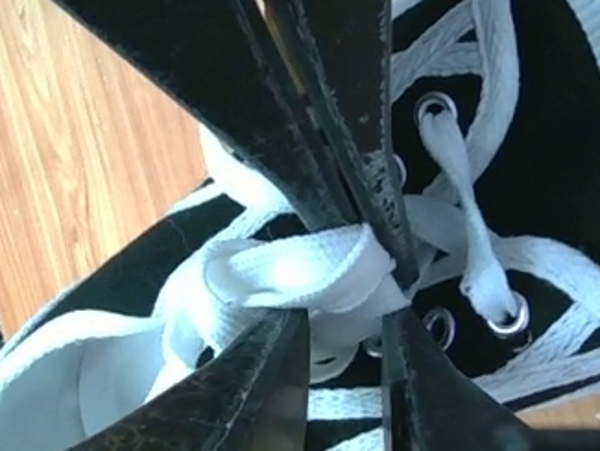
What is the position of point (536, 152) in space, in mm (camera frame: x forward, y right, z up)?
(142, 43, 13)

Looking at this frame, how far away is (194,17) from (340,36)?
21mm

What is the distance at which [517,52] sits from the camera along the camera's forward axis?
0.142 meters

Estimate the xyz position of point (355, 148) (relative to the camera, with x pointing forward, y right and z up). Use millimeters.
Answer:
(122, 9, 12)

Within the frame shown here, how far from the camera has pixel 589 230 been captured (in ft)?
0.441

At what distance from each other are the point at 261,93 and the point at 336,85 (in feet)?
0.036

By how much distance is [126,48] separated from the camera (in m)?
0.097

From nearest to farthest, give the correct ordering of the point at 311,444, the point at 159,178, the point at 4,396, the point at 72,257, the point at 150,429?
the point at 150,429
the point at 311,444
the point at 4,396
the point at 159,178
the point at 72,257

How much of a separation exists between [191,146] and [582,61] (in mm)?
155

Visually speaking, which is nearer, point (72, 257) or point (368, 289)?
point (368, 289)

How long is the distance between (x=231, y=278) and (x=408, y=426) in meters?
0.061

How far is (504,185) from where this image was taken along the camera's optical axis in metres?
0.146

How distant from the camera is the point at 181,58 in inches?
3.96

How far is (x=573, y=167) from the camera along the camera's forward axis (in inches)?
5.37

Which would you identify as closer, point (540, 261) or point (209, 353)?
point (540, 261)

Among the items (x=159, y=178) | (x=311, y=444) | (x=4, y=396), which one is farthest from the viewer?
(x=159, y=178)

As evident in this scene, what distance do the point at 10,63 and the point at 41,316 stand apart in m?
0.158

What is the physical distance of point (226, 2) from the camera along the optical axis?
96 millimetres

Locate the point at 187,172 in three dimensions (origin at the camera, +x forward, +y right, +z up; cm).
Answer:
(26.5, -3.6, 1.7)

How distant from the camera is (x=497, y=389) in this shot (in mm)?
141

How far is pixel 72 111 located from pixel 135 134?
3.7 cm

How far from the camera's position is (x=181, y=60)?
0.101m

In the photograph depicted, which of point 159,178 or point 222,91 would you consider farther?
point 159,178
